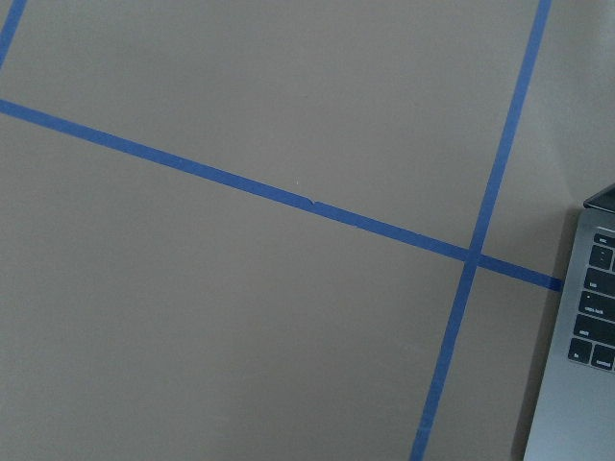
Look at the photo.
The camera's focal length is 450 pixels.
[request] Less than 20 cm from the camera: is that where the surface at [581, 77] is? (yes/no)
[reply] no
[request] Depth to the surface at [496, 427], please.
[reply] It's 34.1 cm away.
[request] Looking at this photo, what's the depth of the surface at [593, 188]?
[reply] Looks like 35.9 cm.
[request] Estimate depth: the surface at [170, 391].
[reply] I'd say 33.3 cm.
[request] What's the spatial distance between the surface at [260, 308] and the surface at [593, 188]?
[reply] Best guess: 28.3 cm.
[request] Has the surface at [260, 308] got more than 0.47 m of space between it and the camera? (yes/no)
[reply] no
